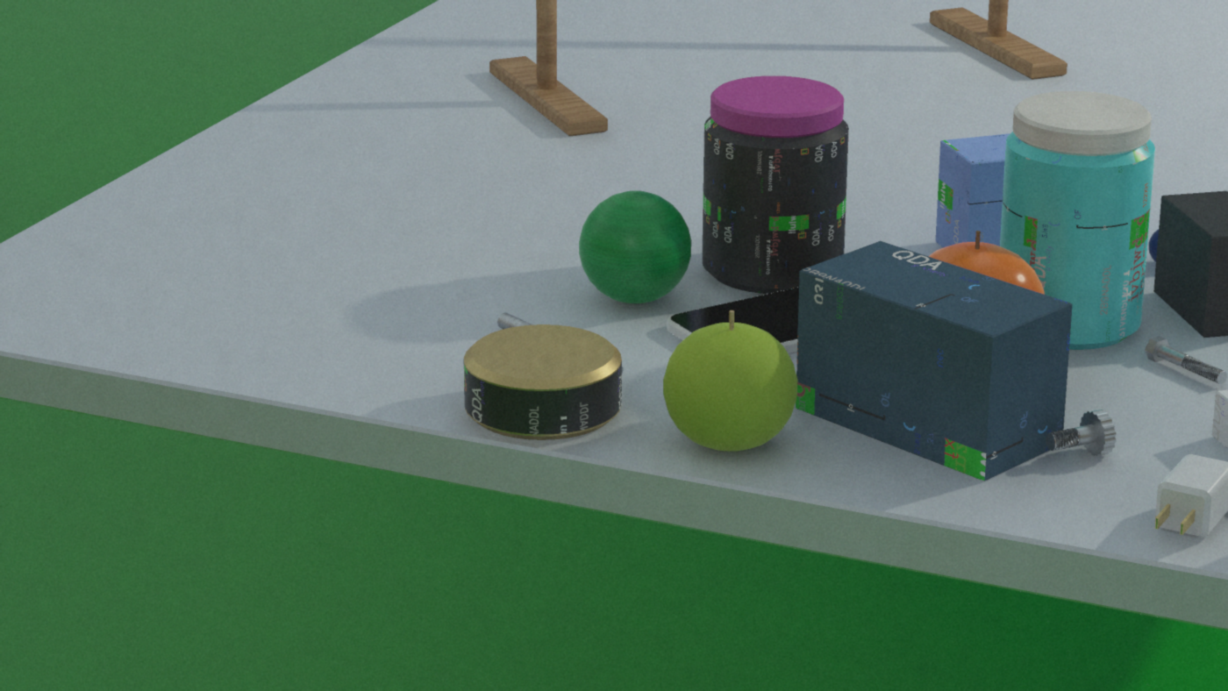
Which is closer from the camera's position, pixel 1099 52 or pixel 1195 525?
pixel 1195 525

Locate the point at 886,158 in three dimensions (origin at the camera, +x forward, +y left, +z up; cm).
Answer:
(195.2, -18.5, 12.7)

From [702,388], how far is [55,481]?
1.556 metres

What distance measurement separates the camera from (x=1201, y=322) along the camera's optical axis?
165.5 centimetres

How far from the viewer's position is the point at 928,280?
1514 mm

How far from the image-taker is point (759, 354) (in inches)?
58.15

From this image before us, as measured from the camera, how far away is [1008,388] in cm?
146.4

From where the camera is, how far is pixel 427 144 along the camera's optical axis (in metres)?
1.976

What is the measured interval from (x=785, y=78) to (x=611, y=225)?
157mm

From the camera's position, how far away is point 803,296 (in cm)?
153.0

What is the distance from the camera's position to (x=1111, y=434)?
149.1 cm

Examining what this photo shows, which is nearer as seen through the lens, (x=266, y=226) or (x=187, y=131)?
(x=266, y=226)

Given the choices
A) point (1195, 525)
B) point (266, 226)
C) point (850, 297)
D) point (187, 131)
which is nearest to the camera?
point (1195, 525)

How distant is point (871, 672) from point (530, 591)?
34.2 cm

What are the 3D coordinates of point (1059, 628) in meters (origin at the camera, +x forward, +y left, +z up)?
(2.618, -0.406, -0.258)

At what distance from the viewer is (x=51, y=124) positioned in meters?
3.977

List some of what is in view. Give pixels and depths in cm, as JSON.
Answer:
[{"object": "jar", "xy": [773, 181], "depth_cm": 168.3}]

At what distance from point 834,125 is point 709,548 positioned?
1123mm
